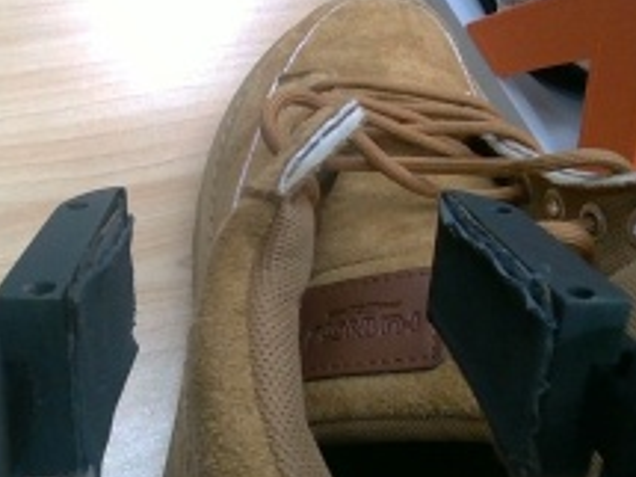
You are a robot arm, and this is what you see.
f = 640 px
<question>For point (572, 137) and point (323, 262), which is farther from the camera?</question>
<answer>point (572, 137)</answer>
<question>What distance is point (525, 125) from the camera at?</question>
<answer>328 millimeters</answer>
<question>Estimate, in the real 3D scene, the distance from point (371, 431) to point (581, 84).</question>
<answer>259 millimeters</answer>
